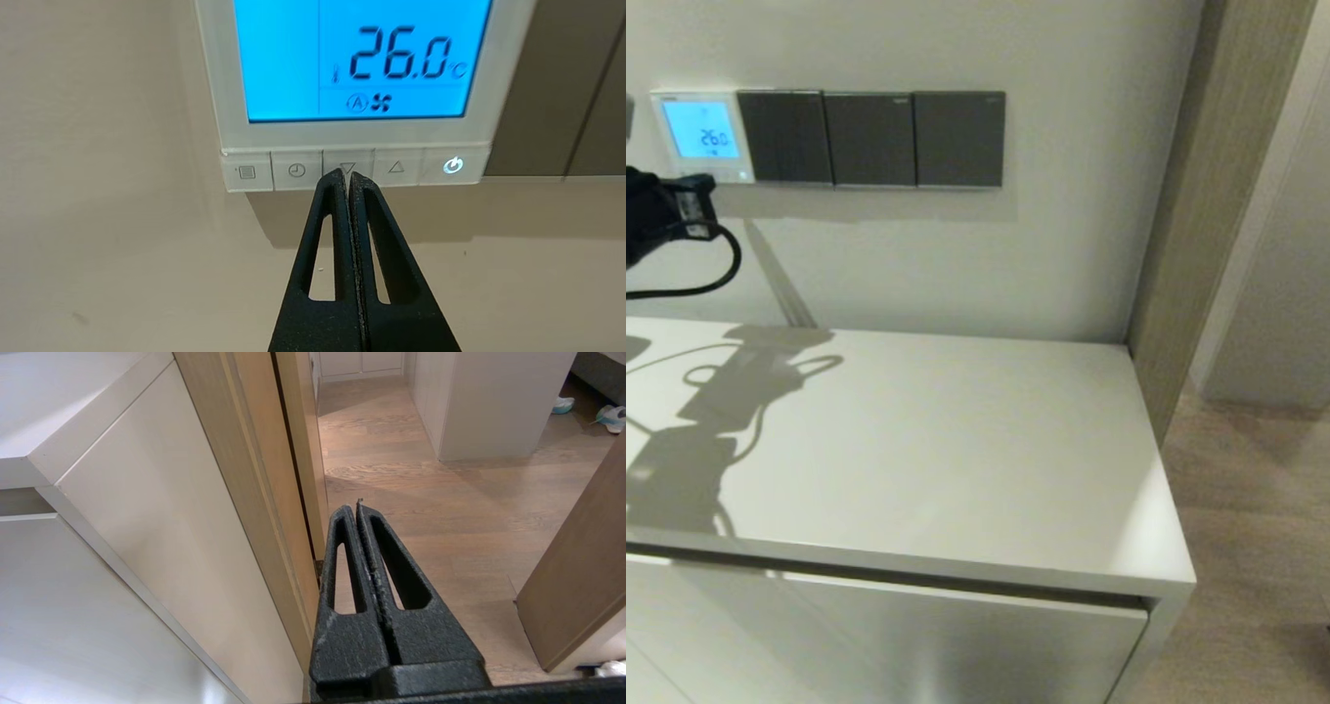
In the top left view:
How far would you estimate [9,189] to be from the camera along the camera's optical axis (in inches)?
5.84

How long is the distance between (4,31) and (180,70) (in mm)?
50

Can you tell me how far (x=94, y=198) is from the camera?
0.500 feet

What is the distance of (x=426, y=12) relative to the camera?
0.10 m

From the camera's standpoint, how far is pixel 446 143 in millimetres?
123

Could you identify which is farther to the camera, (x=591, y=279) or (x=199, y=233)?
(x=591, y=279)

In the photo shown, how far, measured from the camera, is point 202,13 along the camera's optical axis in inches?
3.86

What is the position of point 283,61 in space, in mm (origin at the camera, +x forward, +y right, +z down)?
(107, -8, -31)

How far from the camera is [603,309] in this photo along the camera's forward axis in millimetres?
206

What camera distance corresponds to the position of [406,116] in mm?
118

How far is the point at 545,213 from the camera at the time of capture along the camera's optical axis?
0.543 ft

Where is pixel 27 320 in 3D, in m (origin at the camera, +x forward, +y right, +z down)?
(0.194, -0.145, 0.073)

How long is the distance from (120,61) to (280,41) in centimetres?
5.5

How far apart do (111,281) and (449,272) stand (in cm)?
16.0

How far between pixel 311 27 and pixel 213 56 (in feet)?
0.09

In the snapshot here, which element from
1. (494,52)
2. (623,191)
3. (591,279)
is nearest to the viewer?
(494,52)

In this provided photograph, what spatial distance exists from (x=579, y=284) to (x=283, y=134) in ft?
0.58

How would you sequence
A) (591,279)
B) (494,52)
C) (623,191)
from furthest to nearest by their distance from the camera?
(591,279), (623,191), (494,52)

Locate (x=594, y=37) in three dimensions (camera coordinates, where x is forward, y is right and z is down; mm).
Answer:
(108, 78, -38)

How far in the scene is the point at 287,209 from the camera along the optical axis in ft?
0.52

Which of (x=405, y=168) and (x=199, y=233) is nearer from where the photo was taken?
(x=405, y=168)

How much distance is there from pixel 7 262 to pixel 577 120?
230 millimetres

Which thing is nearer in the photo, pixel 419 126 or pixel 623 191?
pixel 419 126
